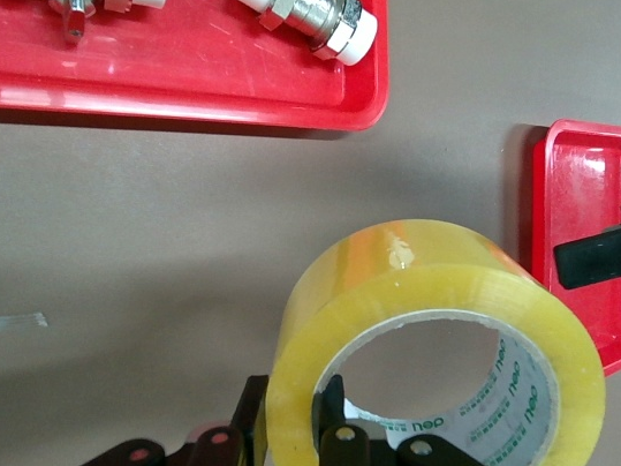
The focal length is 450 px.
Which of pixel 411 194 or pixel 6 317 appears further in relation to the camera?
pixel 411 194

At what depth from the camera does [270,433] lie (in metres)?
0.141

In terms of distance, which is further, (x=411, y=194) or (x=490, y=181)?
(x=490, y=181)

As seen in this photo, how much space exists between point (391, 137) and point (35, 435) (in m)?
0.345

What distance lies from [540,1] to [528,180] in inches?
8.24

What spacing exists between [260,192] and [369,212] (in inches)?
4.18

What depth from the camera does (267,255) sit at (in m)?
0.347

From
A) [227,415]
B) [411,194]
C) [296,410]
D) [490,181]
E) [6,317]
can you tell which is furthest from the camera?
[490,181]

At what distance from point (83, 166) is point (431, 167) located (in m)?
0.302

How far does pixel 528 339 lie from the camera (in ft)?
0.433

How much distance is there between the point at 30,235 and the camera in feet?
0.871

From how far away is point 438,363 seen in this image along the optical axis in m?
0.455

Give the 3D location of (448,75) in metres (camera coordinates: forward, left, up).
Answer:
(0.438, -0.137, 0.156)

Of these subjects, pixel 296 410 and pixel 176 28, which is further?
pixel 176 28

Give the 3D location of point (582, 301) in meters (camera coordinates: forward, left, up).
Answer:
(0.591, -0.368, -0.093)

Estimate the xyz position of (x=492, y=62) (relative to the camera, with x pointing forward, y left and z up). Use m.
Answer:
(0.472, -0.196, 0.183)

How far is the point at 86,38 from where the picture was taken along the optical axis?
27.3cm

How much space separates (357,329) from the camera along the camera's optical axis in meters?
0.131

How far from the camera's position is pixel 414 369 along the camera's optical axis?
43.7 cm

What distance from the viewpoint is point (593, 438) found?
0.466 ft

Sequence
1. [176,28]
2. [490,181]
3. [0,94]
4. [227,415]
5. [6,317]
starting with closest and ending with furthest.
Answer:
[0,94], [6,317], [176,28], [227,415], [490,181]

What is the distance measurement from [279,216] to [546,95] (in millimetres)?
388
